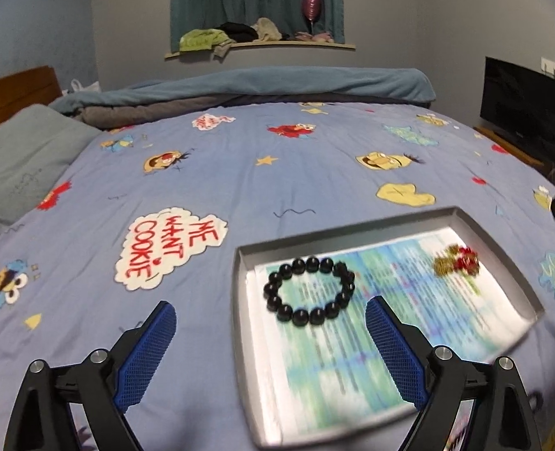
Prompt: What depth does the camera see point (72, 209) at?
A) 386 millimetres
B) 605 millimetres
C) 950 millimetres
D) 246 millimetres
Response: A)

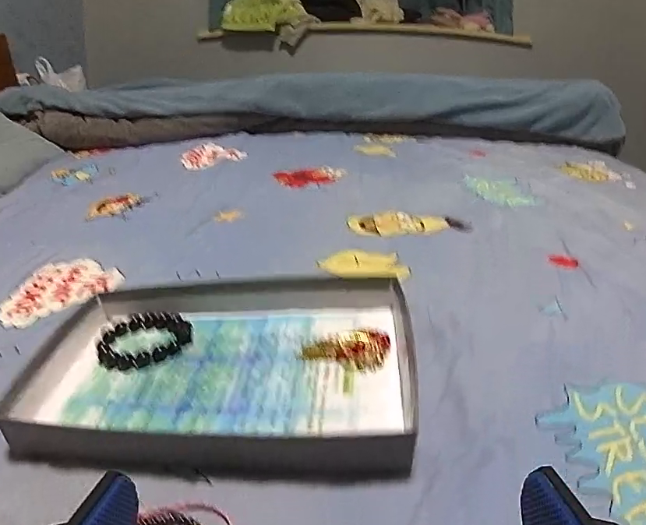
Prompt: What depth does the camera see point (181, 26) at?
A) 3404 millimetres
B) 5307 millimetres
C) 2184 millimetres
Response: C)

